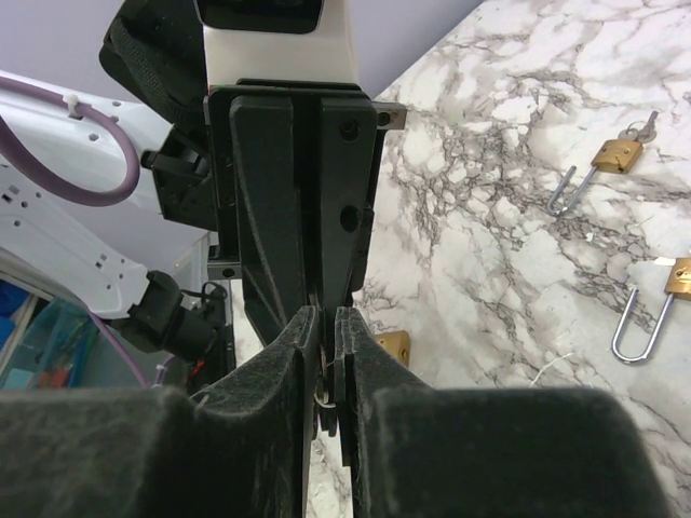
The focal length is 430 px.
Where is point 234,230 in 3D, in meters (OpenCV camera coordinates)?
(-0.053, -0.014, 0.200)

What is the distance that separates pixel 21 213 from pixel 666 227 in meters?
0.538

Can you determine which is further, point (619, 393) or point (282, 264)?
point (619, 393)

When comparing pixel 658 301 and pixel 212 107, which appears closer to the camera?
pixel 212 107

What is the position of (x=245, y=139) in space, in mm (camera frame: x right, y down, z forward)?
(-35, -42, 147)

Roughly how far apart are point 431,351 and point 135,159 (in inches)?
10.86

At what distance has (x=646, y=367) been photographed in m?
0.270

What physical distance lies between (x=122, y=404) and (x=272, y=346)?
70mm

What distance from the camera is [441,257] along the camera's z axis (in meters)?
0.427

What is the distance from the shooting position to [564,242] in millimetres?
352

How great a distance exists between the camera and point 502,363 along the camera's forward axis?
0.330 m

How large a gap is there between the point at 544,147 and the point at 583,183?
7.4 centimetres

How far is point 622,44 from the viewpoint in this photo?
1.407 feet

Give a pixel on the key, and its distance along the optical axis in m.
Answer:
(324, 396), 0.151 m

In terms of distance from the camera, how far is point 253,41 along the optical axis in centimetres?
15.1

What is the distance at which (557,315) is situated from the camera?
32.3 cm

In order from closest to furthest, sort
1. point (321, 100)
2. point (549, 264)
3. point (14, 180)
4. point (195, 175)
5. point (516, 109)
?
point (321, 100) < point (195, 175) < point (549, 264) < point (14, 180) < point (516, 109)

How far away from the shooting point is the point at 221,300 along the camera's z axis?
64.2cm
